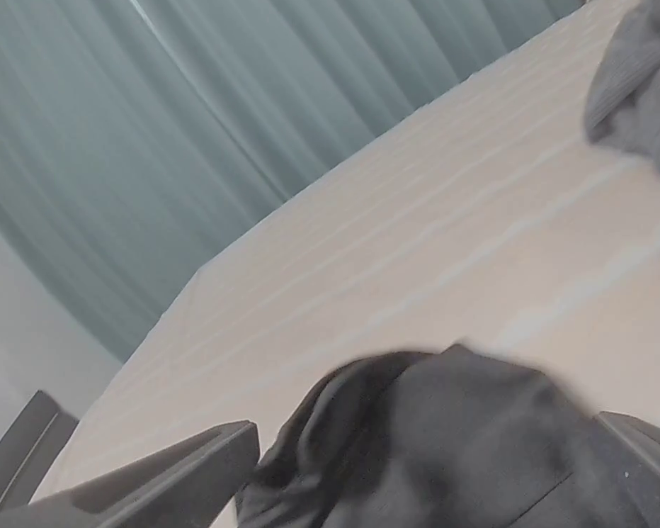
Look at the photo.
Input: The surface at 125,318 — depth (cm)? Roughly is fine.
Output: ~204 cm.
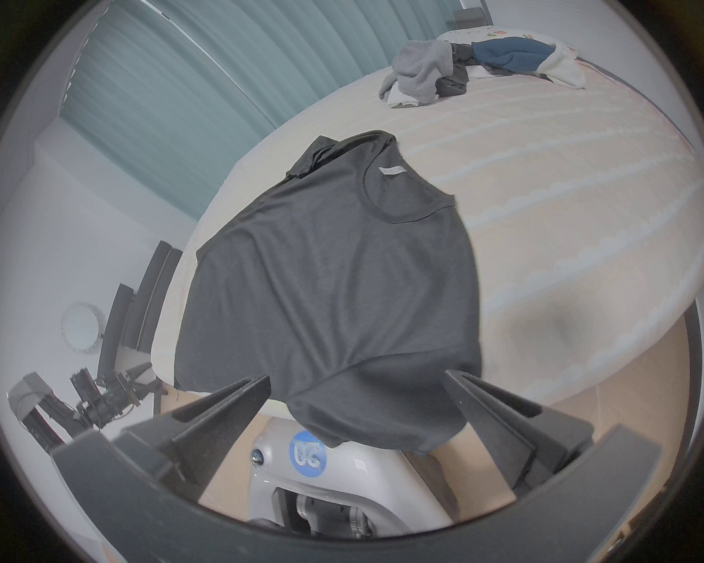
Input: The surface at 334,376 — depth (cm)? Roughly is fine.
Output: ~15 cm.
